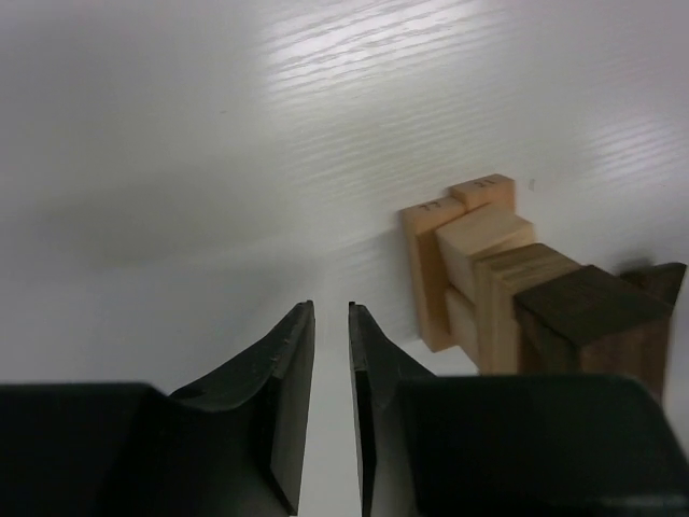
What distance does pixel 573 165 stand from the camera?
0.671ft

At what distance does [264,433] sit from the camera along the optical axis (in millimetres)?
63

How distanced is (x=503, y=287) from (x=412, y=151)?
7.3cm

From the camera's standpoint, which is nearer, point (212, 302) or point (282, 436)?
point (282, 436)

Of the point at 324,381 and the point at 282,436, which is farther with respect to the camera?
the point at 324,381

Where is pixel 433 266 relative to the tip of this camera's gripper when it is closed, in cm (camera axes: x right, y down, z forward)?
(4.5, -1.5, 4.4)

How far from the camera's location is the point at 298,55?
6.16 inches

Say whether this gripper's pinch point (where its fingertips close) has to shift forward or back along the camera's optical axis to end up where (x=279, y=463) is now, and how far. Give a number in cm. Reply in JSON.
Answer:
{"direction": "back", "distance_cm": 7.4}

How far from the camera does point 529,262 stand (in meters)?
0.148

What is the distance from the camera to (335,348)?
8.41 inches

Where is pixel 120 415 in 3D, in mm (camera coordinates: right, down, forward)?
(-17, 12, 32)

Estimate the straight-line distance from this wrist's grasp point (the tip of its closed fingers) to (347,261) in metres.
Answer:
0.050

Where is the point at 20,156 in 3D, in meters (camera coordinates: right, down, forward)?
(-0.116, -0.036, 0.147)

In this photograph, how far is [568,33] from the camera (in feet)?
0.585

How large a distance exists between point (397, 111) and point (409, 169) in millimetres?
25

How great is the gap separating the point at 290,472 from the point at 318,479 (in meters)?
0.180

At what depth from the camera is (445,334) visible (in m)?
0.210

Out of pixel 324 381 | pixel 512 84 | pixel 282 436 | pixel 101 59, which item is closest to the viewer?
pixel 282 436

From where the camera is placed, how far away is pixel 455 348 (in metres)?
0.234

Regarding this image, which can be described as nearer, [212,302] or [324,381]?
[212,302]

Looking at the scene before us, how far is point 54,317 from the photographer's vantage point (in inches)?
6.79

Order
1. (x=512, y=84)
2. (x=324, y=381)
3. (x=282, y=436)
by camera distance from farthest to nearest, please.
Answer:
(x=324, y=381), (x=512, y=84), (x=282, y=436)

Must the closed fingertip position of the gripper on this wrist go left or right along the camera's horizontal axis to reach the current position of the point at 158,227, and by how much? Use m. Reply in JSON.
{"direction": "left", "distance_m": 0.069}

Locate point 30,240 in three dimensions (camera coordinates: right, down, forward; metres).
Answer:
(-0.121, -0.007, 0.159)

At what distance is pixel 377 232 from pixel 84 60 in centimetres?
12.7

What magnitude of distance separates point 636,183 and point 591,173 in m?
0.031

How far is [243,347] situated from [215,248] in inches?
2.05
